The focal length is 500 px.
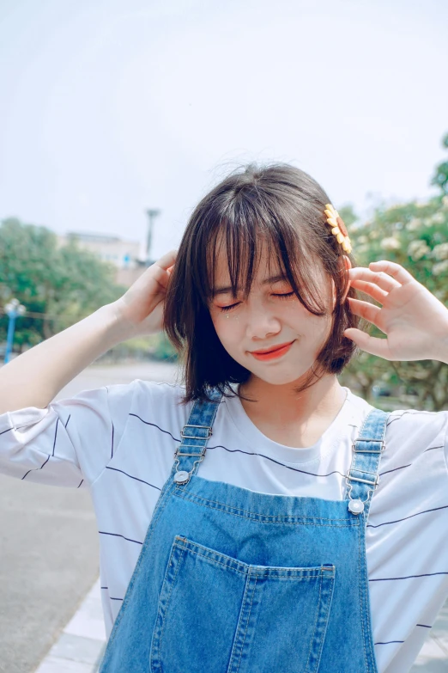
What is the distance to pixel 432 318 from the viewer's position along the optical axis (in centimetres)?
85

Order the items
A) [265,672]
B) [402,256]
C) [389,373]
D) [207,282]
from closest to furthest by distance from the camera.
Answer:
[265,672]
[207,282]
[402,256]
[389,373]

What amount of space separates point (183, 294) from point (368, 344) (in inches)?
13.5

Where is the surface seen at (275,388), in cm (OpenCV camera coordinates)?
(9, 10, 93)

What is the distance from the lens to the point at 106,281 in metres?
6.36

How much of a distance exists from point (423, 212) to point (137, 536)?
439 cm

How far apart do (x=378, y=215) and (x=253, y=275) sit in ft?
16.7

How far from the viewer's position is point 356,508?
76 centimetres

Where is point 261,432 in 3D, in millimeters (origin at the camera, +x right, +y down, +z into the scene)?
(65, 167, 876)

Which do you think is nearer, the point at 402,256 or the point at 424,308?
the point at 424,308

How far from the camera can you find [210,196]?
2.88 ft

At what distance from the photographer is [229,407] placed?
93 centimetres

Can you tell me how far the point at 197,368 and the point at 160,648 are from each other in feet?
1.46

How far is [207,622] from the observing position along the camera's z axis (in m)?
0.72

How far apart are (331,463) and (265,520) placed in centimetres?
15

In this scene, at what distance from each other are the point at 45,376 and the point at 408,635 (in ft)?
2.32

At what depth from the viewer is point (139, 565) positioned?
0.76 meters

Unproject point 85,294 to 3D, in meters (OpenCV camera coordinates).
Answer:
(-1.76, -0.53, 6.41)

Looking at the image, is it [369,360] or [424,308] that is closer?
[424,308]

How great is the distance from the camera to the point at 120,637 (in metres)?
0.76

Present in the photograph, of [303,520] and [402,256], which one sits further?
[402,256]

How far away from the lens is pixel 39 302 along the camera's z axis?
5426 mm

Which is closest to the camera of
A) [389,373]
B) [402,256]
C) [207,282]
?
[207,282]
